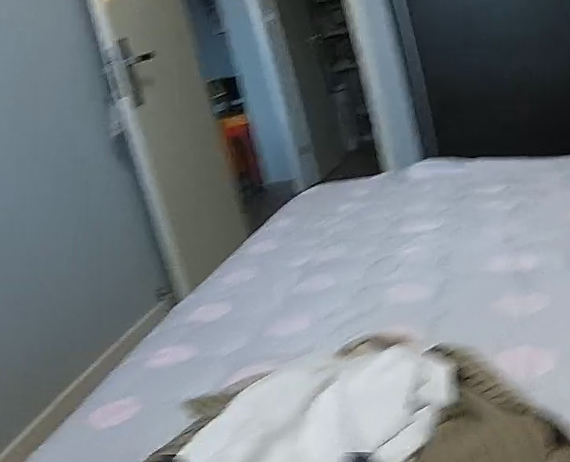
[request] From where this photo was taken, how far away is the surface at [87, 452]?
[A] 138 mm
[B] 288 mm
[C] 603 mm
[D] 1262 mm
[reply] [C] 603 mm
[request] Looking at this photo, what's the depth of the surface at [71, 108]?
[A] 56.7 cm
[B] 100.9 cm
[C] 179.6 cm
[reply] [C] 179.6 cm
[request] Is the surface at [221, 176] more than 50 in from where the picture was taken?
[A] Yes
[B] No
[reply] [A] Yes
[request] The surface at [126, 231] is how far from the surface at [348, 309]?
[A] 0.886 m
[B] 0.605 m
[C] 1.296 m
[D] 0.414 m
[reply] [C] 1.296 m
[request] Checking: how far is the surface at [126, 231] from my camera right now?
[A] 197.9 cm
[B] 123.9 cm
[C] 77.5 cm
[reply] [A] 197.9 cm
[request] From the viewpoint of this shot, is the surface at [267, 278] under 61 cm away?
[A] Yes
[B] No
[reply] [B] No
